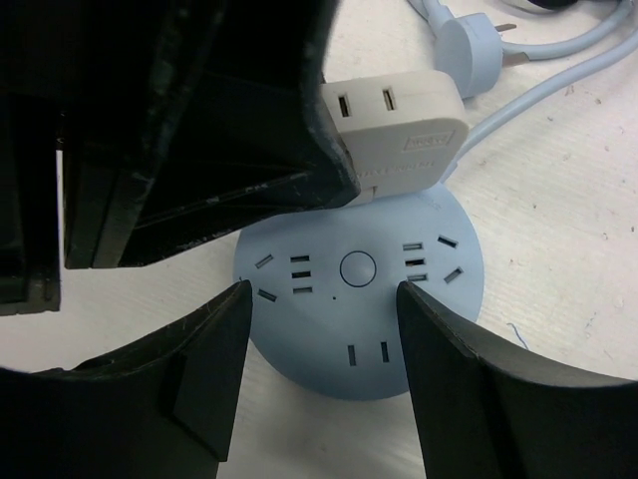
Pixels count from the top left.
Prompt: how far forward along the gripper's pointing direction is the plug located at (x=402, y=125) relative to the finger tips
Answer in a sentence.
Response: The along-axis distance from the fingertips to the plug located at (x=402, y=125) works out to 1.2cm.

